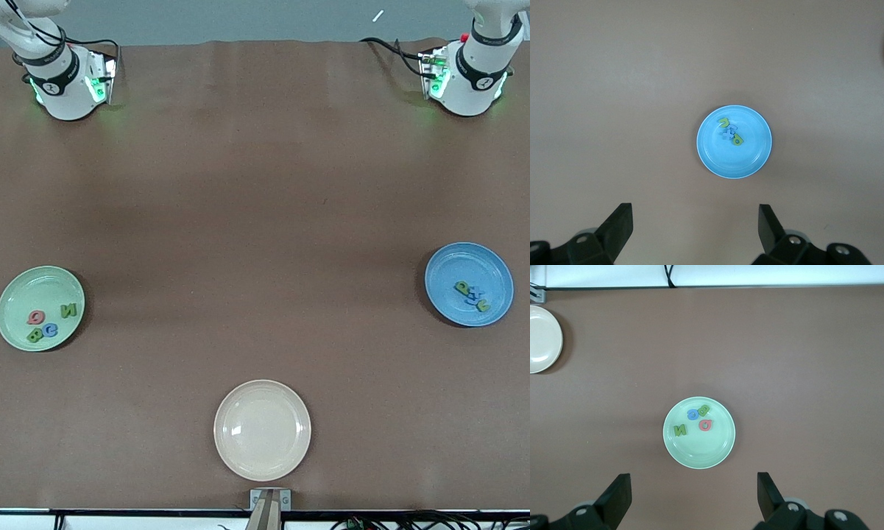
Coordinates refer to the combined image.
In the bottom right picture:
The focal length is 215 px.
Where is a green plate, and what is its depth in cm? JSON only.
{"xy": [701, 451], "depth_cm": 60.2}
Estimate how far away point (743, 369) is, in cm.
59.9
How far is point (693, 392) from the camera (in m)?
0.610
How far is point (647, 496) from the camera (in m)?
0.618
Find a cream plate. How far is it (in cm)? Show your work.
Location: (541, 339)
Edge pixels: (546, 310), (546, 368)
Apparent size = 368 − 310 = 58 px
True size ≈ 17.6 cm
Distance from the camera = focal length × true size ÷ apparent size = 215 × 17.6 ÷ 58 = 65.2 cm
